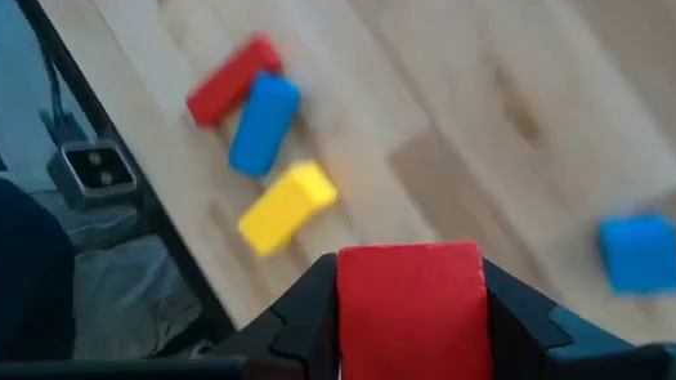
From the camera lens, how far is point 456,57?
24.2 centimetres

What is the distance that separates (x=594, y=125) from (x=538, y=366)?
0.201 m

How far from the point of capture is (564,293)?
236 mm

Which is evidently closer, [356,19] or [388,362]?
[388,362]

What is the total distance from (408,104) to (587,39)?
101 mm

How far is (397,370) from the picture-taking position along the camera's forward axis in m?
0.079

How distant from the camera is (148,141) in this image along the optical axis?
0.346 metres

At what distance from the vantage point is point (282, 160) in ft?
0.980

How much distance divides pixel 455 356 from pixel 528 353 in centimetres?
1.8

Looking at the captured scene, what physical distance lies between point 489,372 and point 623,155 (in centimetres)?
19.2

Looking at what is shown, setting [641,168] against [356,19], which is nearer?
[641,168]

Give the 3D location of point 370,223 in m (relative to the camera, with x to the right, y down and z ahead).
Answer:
(0.022, 0.022, 0.278)

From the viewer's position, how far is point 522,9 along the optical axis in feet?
0.736

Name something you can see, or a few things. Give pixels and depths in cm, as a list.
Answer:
- red bar [233, 77]: 28.7 cm
- blue cube [641, 254]: 19.0 cm
- dark frame rail [79, 81]: 36.3 cm
- small grey box [99, 171]: 32.5 cm
- yellow bar [285, 209]: 26.7 cm
- blue bar [263, 124]: 26.9 cm

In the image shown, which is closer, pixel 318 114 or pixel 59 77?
pixel 318 114

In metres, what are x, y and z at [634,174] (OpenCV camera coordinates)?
(0.158, -0.008, 0.213)

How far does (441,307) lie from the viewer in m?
0.081

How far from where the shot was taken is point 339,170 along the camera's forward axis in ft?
0.924
